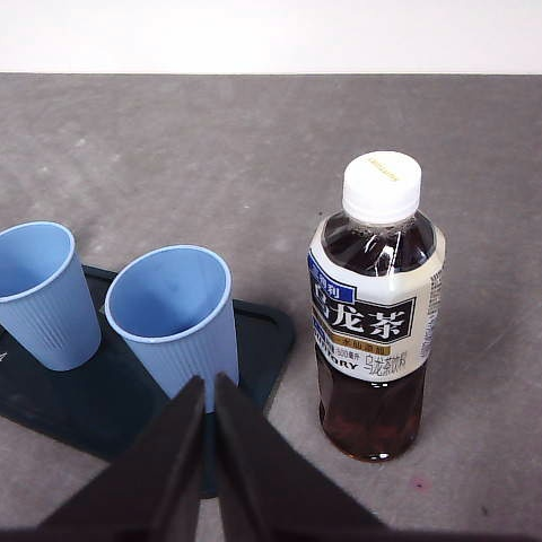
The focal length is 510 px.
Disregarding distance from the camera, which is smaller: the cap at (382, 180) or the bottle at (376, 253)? cap
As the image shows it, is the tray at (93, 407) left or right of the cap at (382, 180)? left
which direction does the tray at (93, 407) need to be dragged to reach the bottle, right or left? right
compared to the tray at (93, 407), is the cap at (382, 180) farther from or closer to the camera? closer
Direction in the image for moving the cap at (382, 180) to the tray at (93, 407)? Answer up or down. down
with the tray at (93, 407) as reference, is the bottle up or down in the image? up
